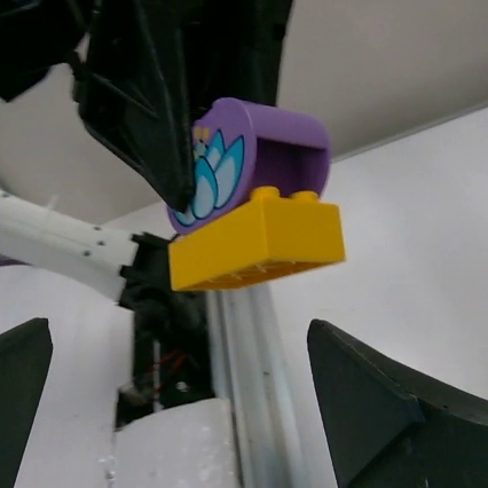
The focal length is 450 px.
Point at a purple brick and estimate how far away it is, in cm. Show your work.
Pixel: (272, 142)
Endpoints: (226, 98), (252, 190)
Apparent size = sqrt((252 - 226)^2 + (190 - 98)^2) = 96 px
Real size: about 3.3 cm
Distance = focal length * real size / apparent size = 450 * 3.3 / 96 = 15.5 cm
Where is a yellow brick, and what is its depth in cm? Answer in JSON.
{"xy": [260, 245], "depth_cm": 13.5}
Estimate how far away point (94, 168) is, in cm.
73.6
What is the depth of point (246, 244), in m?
0.140
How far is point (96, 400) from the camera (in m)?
0.578
